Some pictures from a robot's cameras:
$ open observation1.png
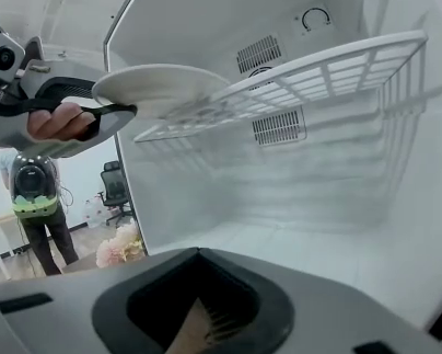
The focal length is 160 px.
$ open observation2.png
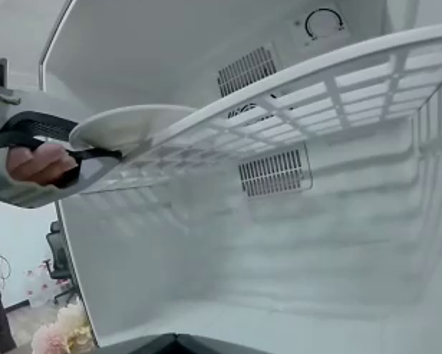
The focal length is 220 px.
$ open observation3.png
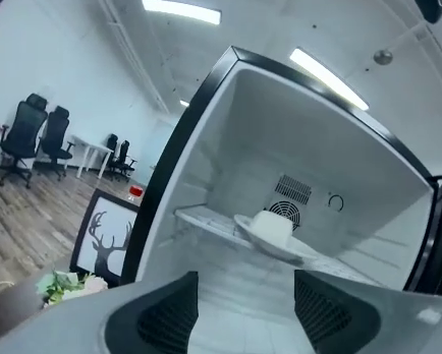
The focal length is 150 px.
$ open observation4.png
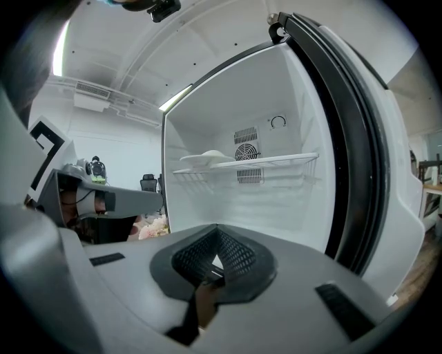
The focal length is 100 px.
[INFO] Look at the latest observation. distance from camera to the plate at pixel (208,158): 20 centimeters
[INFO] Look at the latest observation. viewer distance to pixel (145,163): 320 centimeters
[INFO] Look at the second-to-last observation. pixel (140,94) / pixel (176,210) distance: 507 centimeters
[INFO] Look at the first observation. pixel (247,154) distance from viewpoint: 34 centimeters
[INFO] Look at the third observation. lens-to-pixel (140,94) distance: 407 centimeters
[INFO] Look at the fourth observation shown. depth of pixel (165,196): 30 centimeters
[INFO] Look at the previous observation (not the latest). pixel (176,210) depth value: 19 centimeters
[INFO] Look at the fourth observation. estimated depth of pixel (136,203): 9 centimeters
